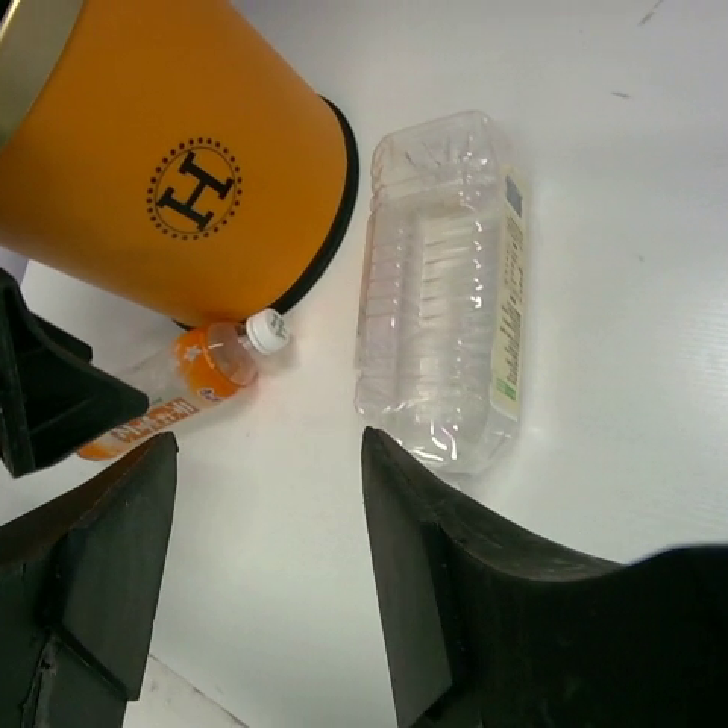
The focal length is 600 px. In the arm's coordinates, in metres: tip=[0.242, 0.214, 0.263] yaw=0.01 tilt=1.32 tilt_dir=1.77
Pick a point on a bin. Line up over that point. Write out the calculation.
Bin: at (182, 169)
Spot straight below the gripper: (540, 532)
Offset right in the image ≈ -0.124 m
Offset up in the image ≈ 0.201 m
Image right, in the arm's axes = (cos(yaw), sin(yaw)) = (cos(0.01), sin(0.01)) = (1.000, 0.010)
Image up, in the arm's axes = (-sin(yaw), cos(yaw)) = (-0.010, 1.000)
Move = offset right × image right + offset up × image up = -0.124 × (1.000, 0.010) + 0.201 × (-0.010, 1.000) = (-0.126, 0.200) m
New position = tip + move = (0.242, 0.214) + (-0.126, 0.200) = (0.116, 0.414) m
Length of the move = √((-0.126)² + 0.200²) = 0.236 m
Already lined up (within 0.02 m)? 0.236 ≥ 0.02, so no
